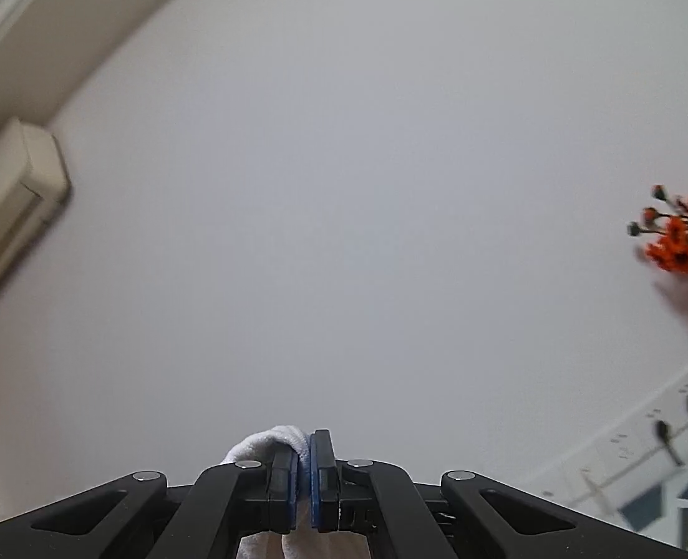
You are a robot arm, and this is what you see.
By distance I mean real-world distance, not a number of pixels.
<question>What is the distance between the point at [650, 130] and the point at [554, 34], measured point to point? Reply in plain English.</question>
<answer>About 29.6 cm apart.</answer>
<question>What is the distance between the point at [406, 359] and the point at [289, 408], measured point to point? Reply in plain English.</question>
<answer>About 26.7 cm apart.</answer>
<question>What is the distance between the point at [504, 172] and the point at [91, 23], measured point to point? Reply in plain English.</question>
<answer>About 115.2 cm apart.</answer>
<question>How far off is the point at [91, 23] from whoever took this picture? Reply in plain English.</question>
<answer>104.6 cm.</answer>
<question>how far away is the point at [554, 34] from the camera in this shot
Reply in plain English.</question>
<answer>Its depth is about 87.6 cm.</answer>
